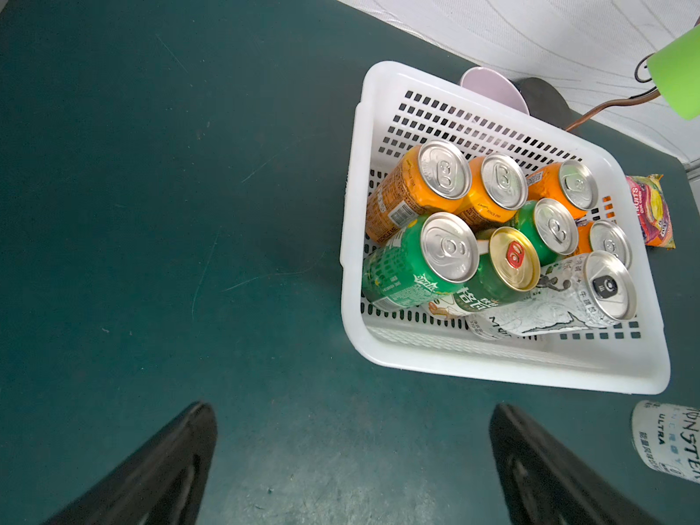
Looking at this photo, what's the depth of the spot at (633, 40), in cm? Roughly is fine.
around 45 cm
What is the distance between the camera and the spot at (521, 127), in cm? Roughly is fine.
around 33 cm
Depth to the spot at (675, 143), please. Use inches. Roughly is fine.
around 24 in
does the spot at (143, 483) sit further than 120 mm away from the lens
no
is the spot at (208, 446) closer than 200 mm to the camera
yes
